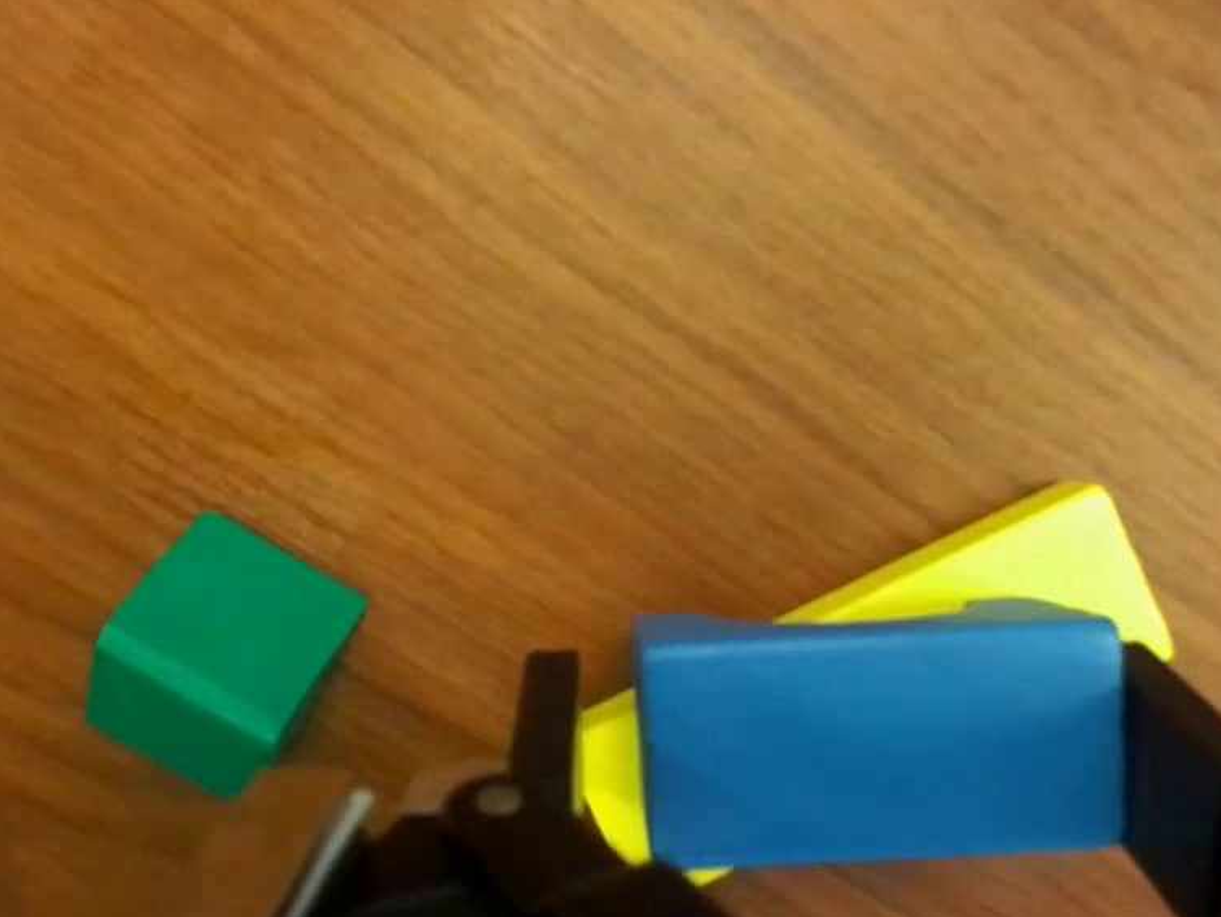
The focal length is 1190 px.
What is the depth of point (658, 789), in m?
0.158
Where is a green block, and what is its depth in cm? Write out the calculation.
Location: (229, 629)
Endpoints: (152, 759), (276, 548)
Size in the image = √((276 - 152)² + (759 - 548)²) = 245 px
Real size ≈ 3.7 cm
Distance = focal length · real size / size in the image = 1190 · 3.7 / 245 = 18.0 cm
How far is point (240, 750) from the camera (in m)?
0.174
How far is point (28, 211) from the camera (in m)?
0.186
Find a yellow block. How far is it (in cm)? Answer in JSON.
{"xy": [1050, 548], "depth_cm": 17.9}
